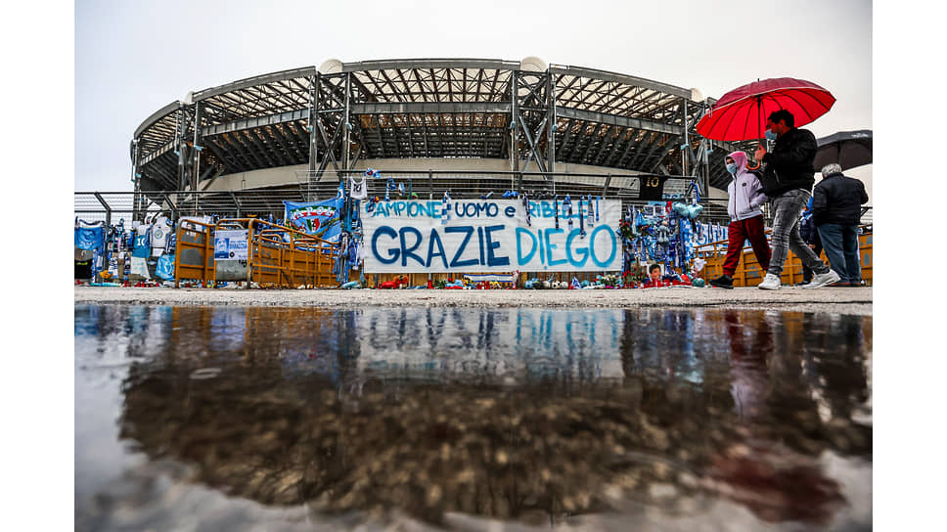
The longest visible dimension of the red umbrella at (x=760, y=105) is 1.33 metres.
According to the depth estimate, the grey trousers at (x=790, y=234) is 4.09 metres from the camera.
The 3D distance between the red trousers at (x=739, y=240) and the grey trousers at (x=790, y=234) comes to 0.54 metres.
